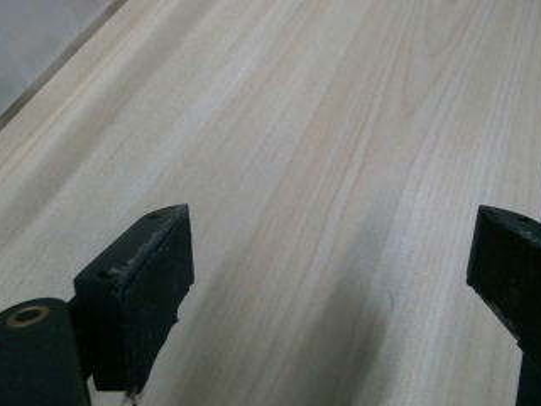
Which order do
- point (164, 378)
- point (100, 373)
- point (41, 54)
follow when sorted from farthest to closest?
1. point (41, 54)
2. point (164, 378)
3. point (100, 373)

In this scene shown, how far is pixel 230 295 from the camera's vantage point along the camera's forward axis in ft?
0.410

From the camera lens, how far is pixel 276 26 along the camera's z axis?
0.170 meters

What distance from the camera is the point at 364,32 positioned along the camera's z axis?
17.5 centimetres

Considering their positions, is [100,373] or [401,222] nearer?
[100,373]

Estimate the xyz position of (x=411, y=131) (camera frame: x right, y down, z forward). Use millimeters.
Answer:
(62, -32, 157)

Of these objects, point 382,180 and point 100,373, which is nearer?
point 100,373

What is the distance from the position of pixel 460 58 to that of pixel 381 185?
0.088 m

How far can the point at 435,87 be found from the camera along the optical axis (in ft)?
0.549

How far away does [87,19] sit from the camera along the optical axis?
5.81 inches

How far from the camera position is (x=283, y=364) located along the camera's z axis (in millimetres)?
118

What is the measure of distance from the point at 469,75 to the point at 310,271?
128mm

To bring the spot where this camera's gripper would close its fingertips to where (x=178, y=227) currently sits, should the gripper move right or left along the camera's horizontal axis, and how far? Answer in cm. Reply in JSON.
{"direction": "left", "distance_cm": 3.9}

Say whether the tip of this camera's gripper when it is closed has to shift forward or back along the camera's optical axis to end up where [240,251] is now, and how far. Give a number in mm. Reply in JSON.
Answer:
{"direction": "forward", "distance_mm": 18}

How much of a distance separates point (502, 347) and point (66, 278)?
0.499ft

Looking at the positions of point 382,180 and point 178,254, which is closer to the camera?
point 178,254

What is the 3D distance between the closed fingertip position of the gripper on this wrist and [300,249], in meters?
0.024

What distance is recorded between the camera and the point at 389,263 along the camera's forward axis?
134 millimetres

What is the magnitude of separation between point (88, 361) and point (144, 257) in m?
0.020

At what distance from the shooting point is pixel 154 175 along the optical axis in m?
0.138

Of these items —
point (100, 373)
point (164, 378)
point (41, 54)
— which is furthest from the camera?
point (41, 54)

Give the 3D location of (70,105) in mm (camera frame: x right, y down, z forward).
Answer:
(-75, -37, 144)

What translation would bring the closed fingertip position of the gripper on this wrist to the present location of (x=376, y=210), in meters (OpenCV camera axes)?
(0.023, -0.005, 0.029)

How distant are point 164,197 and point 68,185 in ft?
0.107

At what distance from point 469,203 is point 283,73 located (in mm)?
97

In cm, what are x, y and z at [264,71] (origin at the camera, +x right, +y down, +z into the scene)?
(-0.2, -5.7, 16.0)

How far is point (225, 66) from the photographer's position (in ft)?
0.519
